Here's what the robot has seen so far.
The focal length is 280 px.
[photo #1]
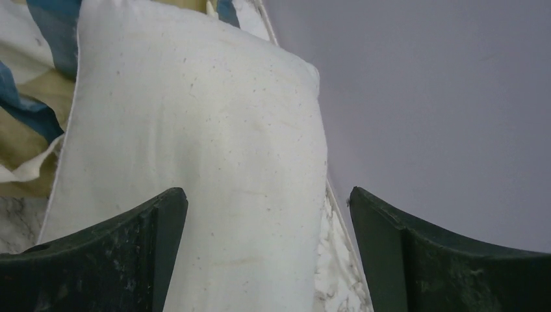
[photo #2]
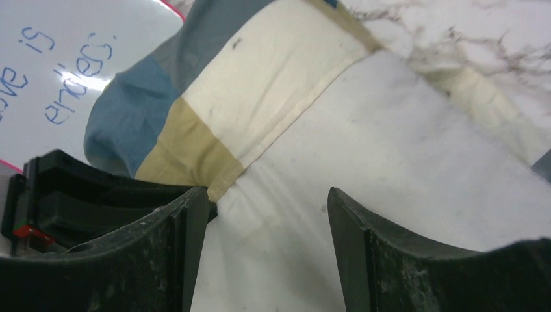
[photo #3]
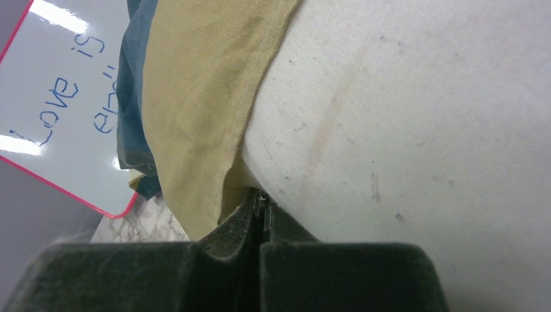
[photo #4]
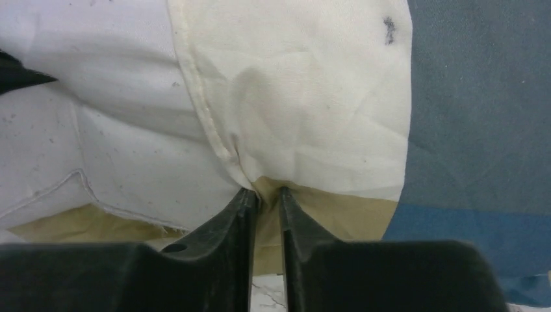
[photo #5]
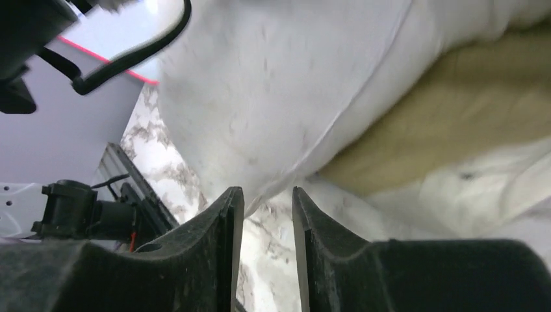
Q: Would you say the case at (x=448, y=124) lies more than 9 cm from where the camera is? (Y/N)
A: Y
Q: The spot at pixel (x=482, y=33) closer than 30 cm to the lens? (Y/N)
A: Y
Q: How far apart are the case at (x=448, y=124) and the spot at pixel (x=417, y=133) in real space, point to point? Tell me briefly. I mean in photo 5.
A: ~2.0 cm
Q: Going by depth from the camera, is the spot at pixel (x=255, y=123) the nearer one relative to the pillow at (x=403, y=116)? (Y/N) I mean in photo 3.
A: N
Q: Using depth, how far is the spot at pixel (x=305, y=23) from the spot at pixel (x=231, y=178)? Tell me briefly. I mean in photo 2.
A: That's roughly 13.4 cm.
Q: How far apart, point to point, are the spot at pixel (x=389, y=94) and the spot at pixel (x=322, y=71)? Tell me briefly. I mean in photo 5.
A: It comes to 4.6 cm.
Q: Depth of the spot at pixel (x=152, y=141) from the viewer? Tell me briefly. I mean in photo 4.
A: About 14.1 cm from the camera.
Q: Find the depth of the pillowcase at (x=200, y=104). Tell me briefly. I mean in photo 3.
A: That's 12.6 cm.
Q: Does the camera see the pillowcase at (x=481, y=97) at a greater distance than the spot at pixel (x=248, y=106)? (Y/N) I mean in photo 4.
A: Y
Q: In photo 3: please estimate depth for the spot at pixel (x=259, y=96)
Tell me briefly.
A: Estimated at 11.3 cm.
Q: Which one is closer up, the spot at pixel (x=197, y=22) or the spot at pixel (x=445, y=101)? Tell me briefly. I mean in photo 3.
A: The spot at pixel (x=445, y=101) is closer to the camera.
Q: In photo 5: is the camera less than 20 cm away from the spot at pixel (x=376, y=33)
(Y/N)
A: Y
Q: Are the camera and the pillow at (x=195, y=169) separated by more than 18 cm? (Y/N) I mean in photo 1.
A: Y
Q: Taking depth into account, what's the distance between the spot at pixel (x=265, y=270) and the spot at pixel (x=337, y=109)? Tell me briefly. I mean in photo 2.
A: The distance is about 11.4 cm.
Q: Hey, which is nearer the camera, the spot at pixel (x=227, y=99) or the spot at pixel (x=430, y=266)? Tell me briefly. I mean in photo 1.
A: The spot at pixel (x=430, y=266) sits closer.
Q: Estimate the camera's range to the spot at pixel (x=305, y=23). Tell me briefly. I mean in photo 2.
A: It's roughly 22.0 cm from the lens.
